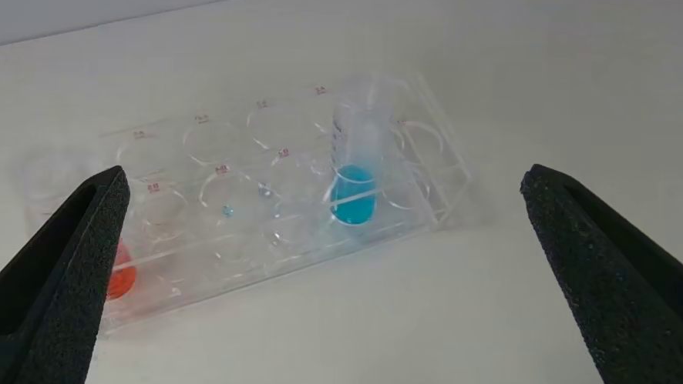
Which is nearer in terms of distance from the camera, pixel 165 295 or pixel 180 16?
pixel 165 295

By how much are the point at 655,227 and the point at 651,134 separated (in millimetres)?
90

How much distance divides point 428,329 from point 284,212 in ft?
0.399

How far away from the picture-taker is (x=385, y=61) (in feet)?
1.413

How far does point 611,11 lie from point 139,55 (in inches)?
17.49

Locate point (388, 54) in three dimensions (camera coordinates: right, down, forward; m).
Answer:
(0.040, -0.119, 0.435)

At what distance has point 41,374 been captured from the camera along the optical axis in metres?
0.069

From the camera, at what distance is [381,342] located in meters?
0.314

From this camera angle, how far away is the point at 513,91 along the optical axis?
43.5cm

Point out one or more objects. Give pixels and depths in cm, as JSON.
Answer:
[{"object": "rack", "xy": [279, 192], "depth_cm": 35.0}]

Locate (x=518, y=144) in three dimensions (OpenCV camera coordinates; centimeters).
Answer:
(13.8, -3.8, 40.7)

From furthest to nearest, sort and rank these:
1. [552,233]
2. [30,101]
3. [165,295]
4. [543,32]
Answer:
[543,32], [30,101], [165,295], [552,233]

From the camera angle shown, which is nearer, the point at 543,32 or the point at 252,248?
the point at 252,248

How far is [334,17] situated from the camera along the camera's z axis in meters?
0.448

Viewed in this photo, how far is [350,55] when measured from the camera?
0.429 meters

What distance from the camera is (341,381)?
29.9 centimetres

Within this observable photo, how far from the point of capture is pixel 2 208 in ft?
1.036

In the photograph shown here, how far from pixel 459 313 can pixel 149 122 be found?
0.854ft
